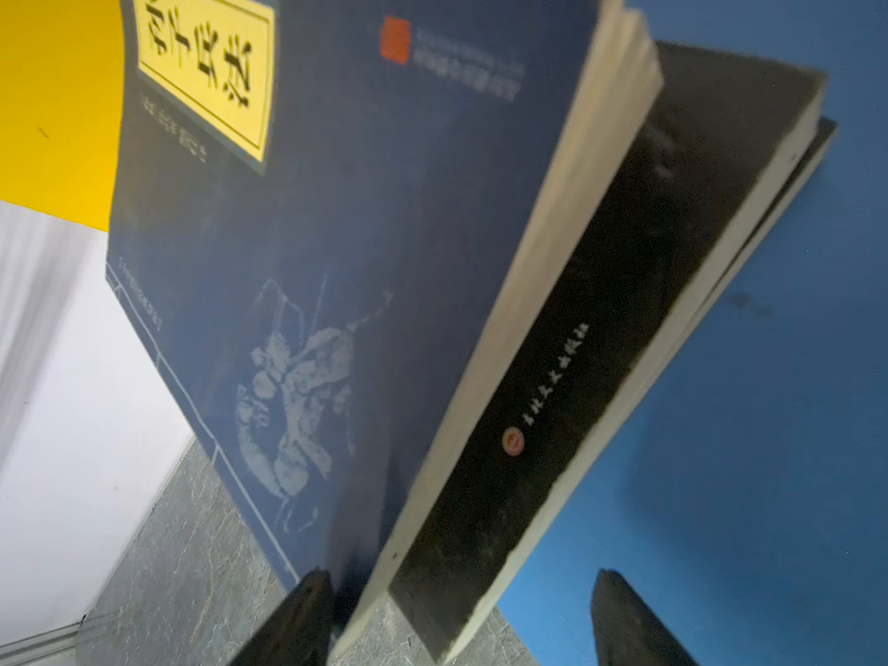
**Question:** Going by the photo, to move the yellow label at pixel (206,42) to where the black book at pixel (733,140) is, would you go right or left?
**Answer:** right

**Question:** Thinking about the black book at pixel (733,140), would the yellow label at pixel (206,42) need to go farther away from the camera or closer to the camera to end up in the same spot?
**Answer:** closer

